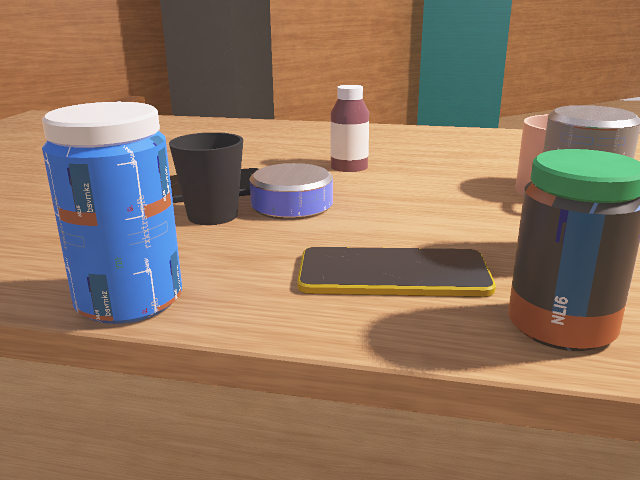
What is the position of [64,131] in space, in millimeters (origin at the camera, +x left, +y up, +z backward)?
(154, 65, -365)

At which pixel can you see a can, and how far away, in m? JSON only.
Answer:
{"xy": [291, 191], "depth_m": 0.580}

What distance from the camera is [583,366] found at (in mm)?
369

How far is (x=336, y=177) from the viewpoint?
0.720 metres

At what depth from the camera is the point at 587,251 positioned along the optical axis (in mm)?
351

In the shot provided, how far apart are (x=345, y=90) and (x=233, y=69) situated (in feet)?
6.027

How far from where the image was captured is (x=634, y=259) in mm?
365

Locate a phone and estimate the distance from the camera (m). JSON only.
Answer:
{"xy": [395, 272], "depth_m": 0.470}

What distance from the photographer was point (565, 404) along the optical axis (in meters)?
0.350

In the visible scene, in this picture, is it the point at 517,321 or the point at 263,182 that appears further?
the point at 263,182

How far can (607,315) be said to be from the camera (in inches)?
14.53

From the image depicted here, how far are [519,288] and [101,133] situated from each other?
0.914 feet

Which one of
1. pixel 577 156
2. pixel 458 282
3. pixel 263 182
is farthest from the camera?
pixel 263 182

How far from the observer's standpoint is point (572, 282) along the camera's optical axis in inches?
14.19

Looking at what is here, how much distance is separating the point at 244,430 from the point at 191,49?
1.686 m

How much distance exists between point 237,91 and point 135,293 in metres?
2.184

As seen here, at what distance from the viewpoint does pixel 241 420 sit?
1.305 m

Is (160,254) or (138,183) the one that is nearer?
(138,183)

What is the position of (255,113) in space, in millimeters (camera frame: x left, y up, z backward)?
(291, 570, -2730)
